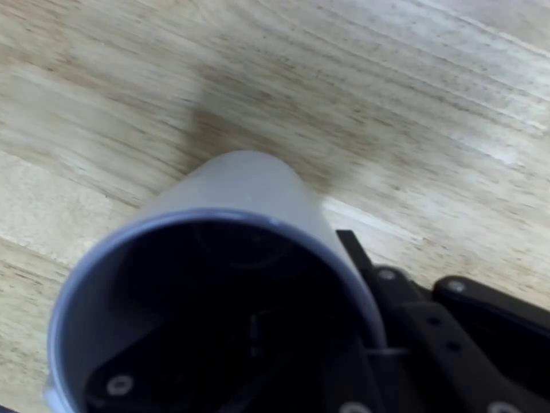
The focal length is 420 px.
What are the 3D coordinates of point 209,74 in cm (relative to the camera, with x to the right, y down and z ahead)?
(-3.3, -6.5, 20.8)

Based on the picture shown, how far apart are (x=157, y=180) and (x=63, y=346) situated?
13.3 centimetres

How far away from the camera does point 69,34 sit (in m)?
0.205

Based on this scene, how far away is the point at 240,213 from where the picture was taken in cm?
9.4

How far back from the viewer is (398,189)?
0.723 ft

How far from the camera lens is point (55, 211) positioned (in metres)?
0.233

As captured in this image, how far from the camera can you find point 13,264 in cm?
24.4

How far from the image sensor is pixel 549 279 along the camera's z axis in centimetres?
23.0

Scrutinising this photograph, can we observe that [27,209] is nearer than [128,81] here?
No

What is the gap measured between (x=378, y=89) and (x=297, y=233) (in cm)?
13.7

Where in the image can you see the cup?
[252,178]

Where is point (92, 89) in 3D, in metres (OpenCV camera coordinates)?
(-0.094, -0.060, 0.212)

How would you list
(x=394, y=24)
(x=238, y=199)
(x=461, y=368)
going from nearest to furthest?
(x=461, y=368) → (x=238, y=199) → (x=394, y=24)

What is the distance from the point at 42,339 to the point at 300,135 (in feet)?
0.673

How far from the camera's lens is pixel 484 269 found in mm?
231

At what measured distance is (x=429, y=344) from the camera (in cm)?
9.1

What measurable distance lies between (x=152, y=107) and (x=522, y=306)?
180mm

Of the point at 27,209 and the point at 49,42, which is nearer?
the point at 49,42
